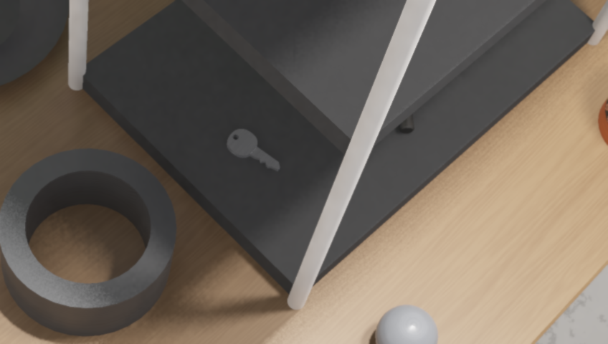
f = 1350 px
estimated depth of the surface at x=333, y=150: 91.2 centimetres.
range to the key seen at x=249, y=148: 89.9 centimetres.
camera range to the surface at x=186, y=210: 89.3 centimetres.
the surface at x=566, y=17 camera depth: 99.6 centimetres.
